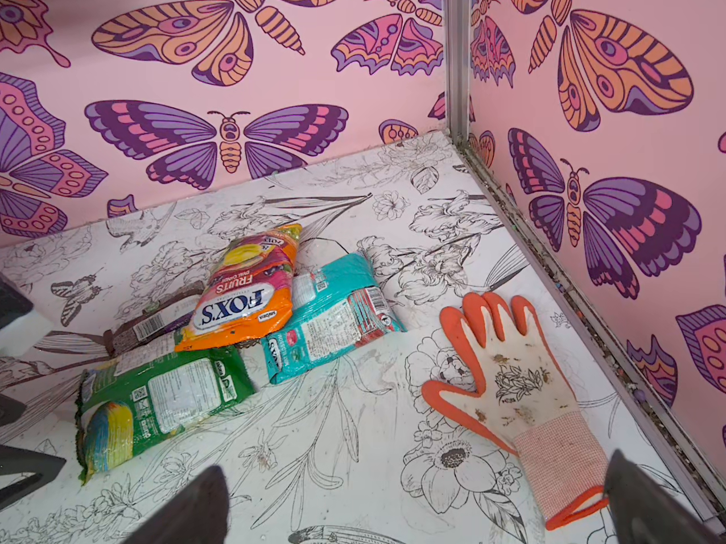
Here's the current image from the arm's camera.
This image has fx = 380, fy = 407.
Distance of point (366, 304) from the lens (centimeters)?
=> 43.1 cm
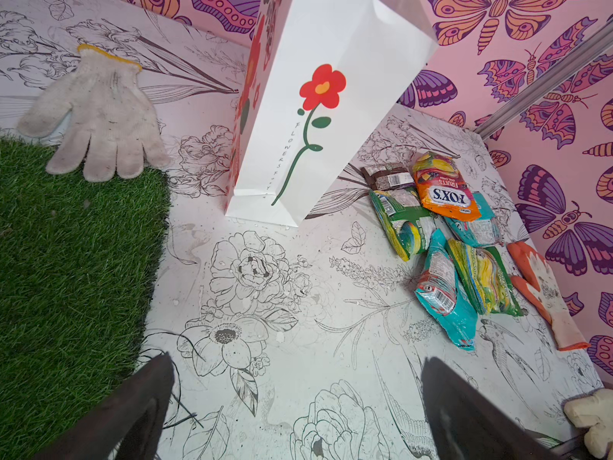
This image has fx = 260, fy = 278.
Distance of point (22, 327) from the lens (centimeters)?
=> 21.5 cm
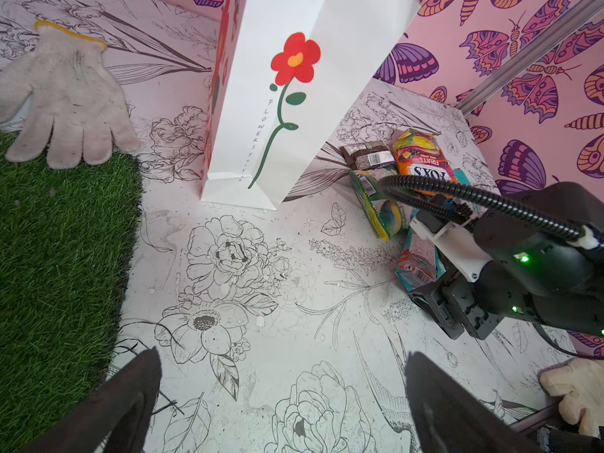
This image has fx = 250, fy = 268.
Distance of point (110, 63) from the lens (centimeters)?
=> 34.1 cm
